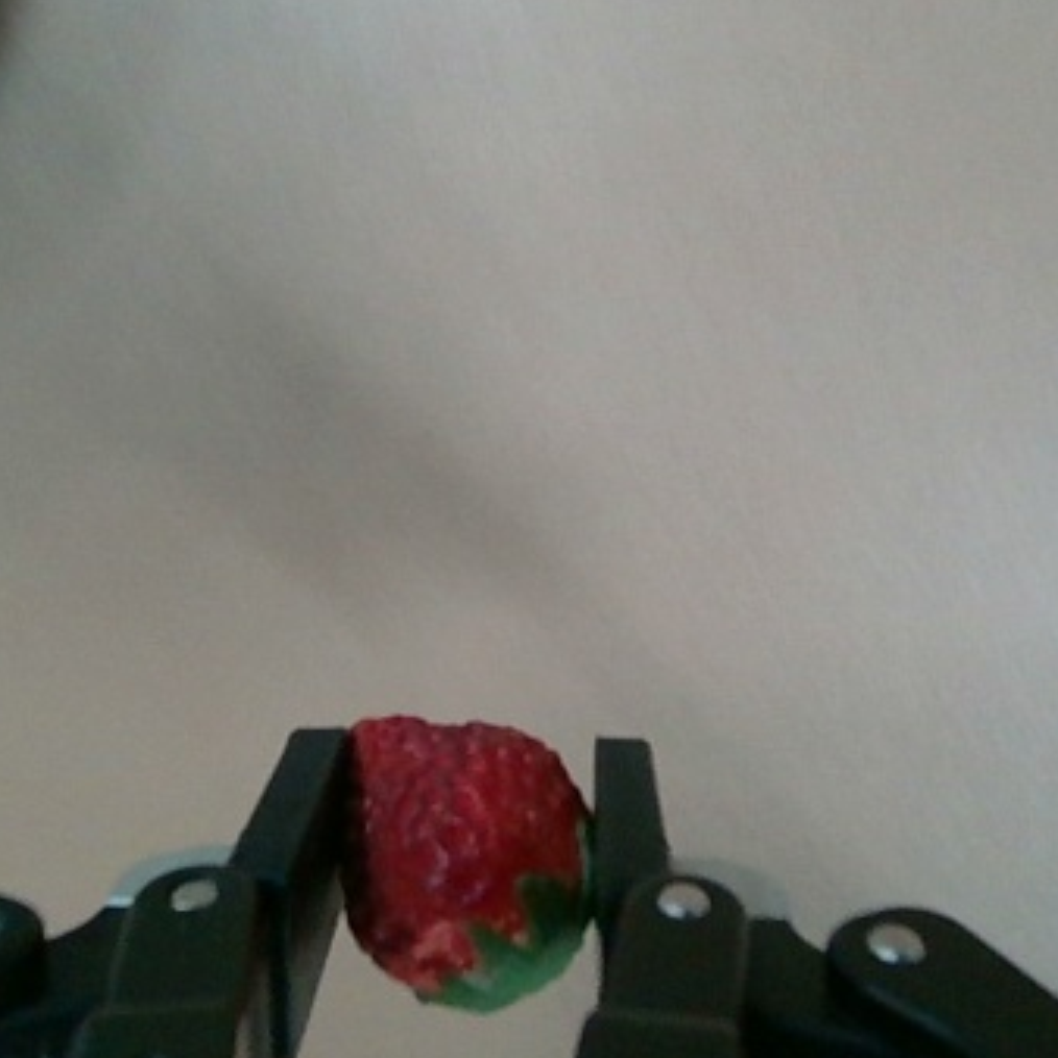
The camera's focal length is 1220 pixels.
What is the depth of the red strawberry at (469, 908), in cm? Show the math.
True size: about 3.2 cm
Opposite edges: (469, 724), (469, 1009)
Size in the image = 1009 - 724 = 285 px
Depth = focal length * true size / size in the image = 1220 * 3.2 / 285 = 13.7 cm
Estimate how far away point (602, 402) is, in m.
0.245
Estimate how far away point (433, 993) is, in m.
0.141
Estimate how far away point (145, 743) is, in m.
0.259
